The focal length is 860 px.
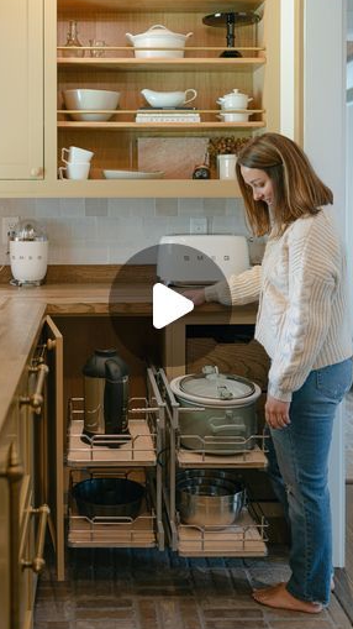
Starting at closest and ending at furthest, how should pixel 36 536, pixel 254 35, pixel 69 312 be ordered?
pixel 36 536, pixel 69 312, pixel 254 35

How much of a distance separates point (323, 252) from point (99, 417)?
3.29 feet

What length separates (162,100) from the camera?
3.46 metres

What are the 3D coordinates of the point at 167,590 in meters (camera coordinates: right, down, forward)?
(-0.03, 0.91, 2.87)

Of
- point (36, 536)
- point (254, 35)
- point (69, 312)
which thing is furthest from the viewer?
point (254, 35)

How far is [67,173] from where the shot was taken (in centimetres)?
350

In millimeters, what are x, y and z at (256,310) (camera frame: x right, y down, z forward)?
(284, -13, 3071)

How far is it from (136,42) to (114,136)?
1.44 feet

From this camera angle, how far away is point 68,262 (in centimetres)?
376

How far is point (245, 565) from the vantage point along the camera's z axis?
3066 millimetres

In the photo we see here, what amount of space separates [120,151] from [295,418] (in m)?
1.66

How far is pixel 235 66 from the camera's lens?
3555 millimetres

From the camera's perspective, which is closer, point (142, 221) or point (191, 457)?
point (191, 457)

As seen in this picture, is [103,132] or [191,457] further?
[103,132]

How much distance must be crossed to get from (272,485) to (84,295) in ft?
3.31

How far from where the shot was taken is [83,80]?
3651 millimetres

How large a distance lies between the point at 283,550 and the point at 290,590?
1.50 ft

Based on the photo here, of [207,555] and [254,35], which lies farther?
[254,35]

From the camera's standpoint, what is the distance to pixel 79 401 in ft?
11.1

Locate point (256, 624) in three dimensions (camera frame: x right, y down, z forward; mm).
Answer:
(242, 941, 2627)

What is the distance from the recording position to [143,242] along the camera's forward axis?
12.4 ft

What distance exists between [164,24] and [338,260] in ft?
5.70

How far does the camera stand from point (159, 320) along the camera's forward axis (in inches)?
121
